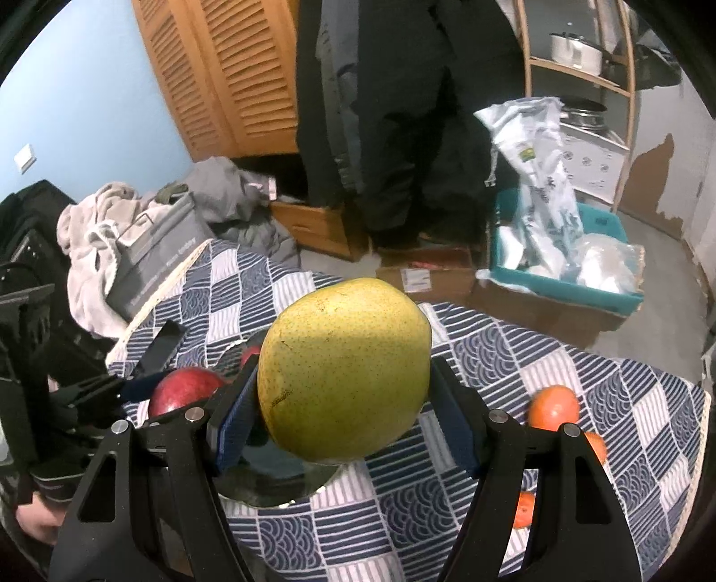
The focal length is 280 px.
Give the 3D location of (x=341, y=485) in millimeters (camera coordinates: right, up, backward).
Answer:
(-5, -210, -243)

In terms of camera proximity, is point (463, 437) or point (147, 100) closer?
point (463, 437)

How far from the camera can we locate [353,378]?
8.0cm

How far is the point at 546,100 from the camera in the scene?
32.3 centimetres

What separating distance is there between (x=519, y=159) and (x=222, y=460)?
1.690 ft

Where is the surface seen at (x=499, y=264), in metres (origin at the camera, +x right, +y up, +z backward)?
(0.270, 0.044, -0.432)

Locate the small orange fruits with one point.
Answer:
(554,408)

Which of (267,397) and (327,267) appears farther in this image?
(327,267)

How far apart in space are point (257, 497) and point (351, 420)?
290mm

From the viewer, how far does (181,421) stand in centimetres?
6.6

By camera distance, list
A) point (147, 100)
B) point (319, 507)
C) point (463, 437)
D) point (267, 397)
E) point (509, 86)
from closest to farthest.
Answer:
point (463, 437), point (267, 397), point (319, 507), point (509, 86), point (147, 100)

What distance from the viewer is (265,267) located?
0.497 metres

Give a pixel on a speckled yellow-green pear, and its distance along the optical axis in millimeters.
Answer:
(345, 370), 81 millimeters

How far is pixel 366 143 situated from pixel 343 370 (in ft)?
1.650

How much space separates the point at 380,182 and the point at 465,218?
23.0 cm

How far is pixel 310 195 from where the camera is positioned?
69.4 centimetres

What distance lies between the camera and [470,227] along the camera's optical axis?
637mm

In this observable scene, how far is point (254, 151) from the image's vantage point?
31.73 inches

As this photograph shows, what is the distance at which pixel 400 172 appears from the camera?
51.4 cm
